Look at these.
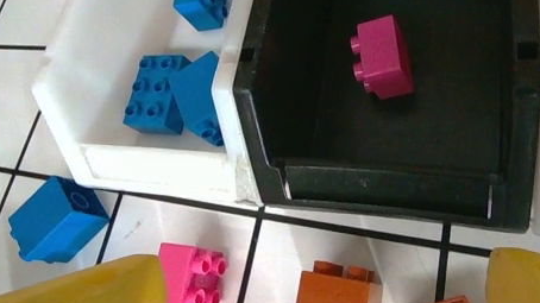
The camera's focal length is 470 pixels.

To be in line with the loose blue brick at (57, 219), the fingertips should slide 15cm to the left.
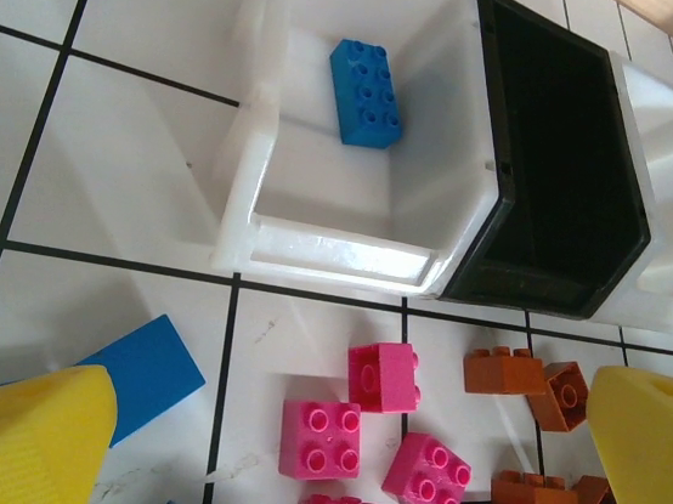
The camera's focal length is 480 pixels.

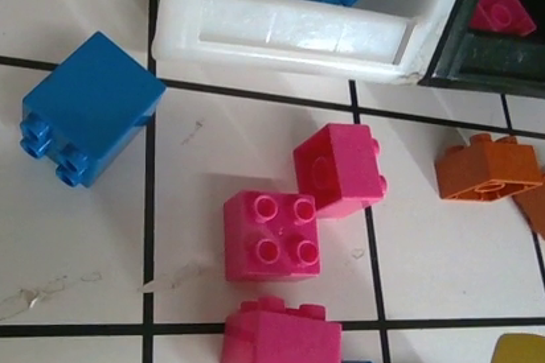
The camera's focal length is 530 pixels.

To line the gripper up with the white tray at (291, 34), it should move 2cm to the right and 3cm up.
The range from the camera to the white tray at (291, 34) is 21cm.
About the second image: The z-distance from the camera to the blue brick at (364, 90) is 29cm.
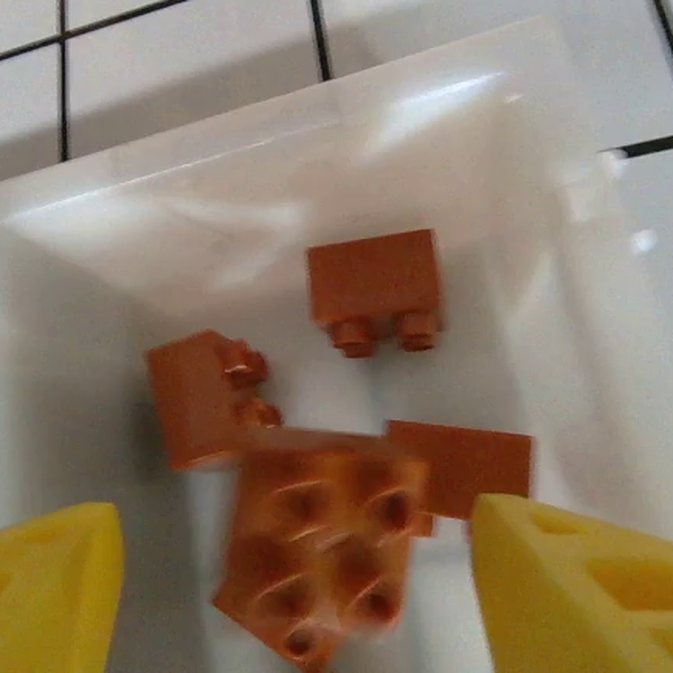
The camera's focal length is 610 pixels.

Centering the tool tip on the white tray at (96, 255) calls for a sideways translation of 4cm to the left.
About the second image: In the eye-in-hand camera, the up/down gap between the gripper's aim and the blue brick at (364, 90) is 1cm up.
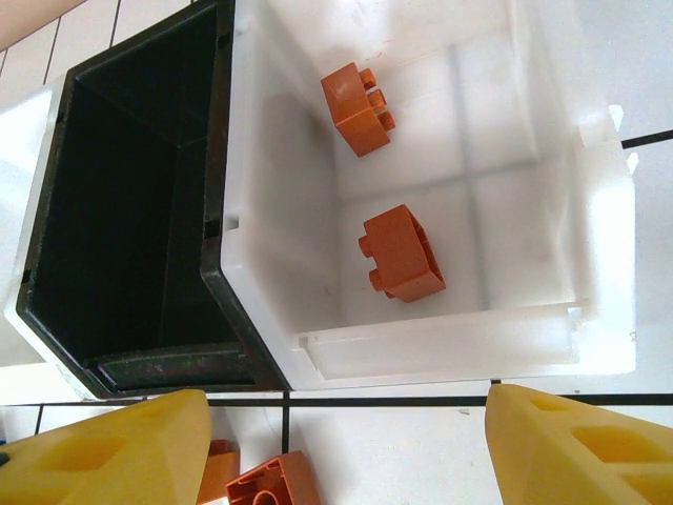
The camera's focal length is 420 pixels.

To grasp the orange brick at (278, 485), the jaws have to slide left.
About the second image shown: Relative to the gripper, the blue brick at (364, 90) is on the right.
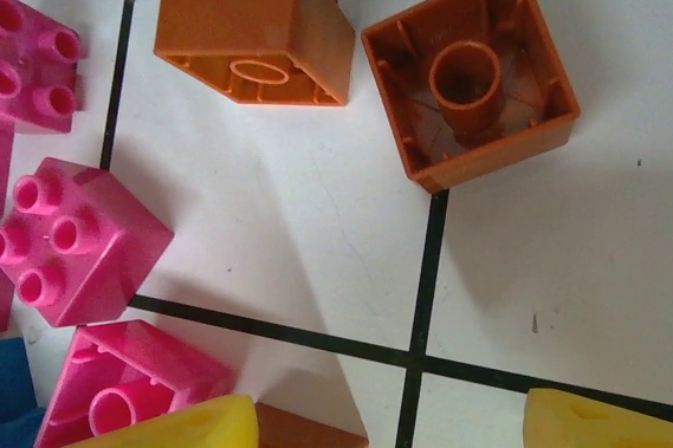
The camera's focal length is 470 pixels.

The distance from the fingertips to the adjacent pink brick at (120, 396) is 6cm.
